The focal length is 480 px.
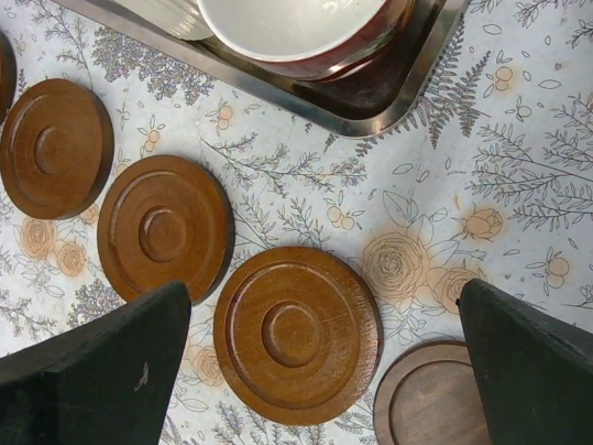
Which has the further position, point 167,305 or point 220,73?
point 220,73

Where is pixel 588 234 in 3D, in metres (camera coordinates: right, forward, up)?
(0.152, 0.237, -0.006)

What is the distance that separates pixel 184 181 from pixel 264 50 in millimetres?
118

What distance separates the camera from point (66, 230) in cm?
38.3

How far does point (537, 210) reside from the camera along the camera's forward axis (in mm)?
247

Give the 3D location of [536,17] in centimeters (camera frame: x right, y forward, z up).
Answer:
(13.1, 25.3, 11.2)

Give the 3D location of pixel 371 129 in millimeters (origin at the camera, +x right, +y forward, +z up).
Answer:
(44, 280, 55)

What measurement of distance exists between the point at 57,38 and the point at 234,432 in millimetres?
335

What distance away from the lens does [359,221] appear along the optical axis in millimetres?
288

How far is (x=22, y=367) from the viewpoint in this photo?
0.272 feet

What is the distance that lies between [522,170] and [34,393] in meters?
0.247

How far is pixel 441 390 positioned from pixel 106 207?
260 millimetres

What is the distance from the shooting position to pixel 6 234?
1.345 feet

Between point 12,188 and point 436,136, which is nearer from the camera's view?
point 436,136

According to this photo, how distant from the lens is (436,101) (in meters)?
0.272

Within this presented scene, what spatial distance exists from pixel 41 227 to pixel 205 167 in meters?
0.160

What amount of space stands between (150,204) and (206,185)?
49 millimetres

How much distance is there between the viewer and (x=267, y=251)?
0.302 meters

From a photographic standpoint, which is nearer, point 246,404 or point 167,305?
point 167,305

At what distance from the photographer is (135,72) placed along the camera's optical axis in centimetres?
36.3

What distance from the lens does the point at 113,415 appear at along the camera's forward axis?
9.9 centimetres

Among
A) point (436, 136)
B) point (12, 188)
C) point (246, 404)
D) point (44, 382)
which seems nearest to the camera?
point (44, 382)

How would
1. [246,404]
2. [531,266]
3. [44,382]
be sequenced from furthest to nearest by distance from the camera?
[246,404] → [531,266] → [44,382]
